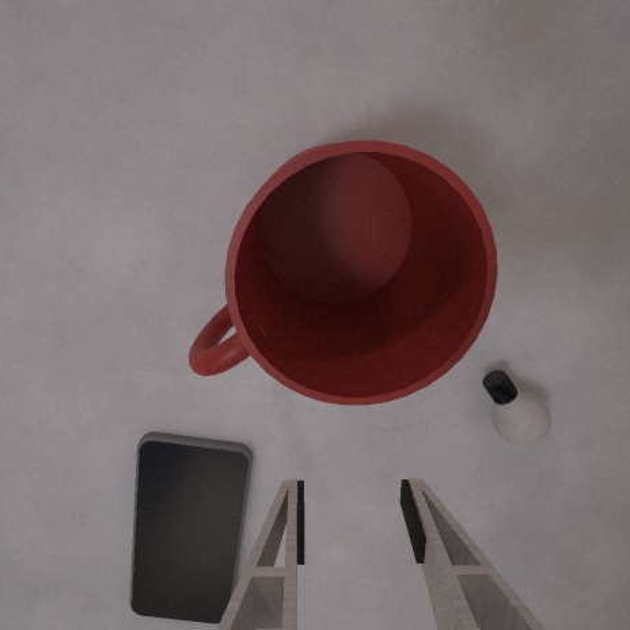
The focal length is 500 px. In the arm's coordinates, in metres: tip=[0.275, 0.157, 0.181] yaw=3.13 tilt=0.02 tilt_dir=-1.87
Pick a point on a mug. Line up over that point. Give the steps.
Mug: pixel (355, 276)
Where the gripper would land: (319, 287)
Offset right in the picture ≈ 0.018 m
Offset up in the picture ≈ 0.005 m
Picture right, in the arm's axes = (cos(yaw), sin(yaw)) = (cos(3.13), sin(3.13)) = (-1.000, 0.012)
Picture up, in the arm's axes = (-sin(yaw), cos(yaw)) = (-0.012, -1.000)
Move = offset right × picture right + offset up × picture up = 0.018 × (-1.000, 0.012) + 0.005 × (-0.012, -1.000) = (-0.018, -0.005) m
Target = tip + move = (0.275, 0.157) + (-0.018, -0.005) = (0.257, 0.152) m
Length of the move = √((-0.018)² + (-0.005)²) = 0.019 m
Already lined up (within 0.02 m)? 0.019 < 0.02, so yes
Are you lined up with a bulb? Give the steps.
Bulb: pixel (516, 412)
Where the gripper would land: (319, 287)
Offset right in the picture ≈ 0.104 m
Offset up in the picture ≈ -0.066 m
Picture right, in the arm's axes = (cos(yaw), sin(yaw)) = (cos(3.13), sin(3.13)) = (-1.000, 0.012)
Picture up, in the arm's axes = (-sin(yaw), cos(yaw)) = (-0.012, -1.000)
Move = offset right × picture right + offset up × picture up = 0.104 × (-1.000, 0.012) + (-0.066) × (-0.012, -1.000) = (-0.103, 0.067) m
Target = tip + move = (0.275, 0.157) + (-0.103, 0.067) = (0.172, 0.224) m
Length of the move = √((-0.103)² + 0.067²) = 0.123 m
Lined up (within 0.02 m)? 0.123 ≥ 0.02, so no
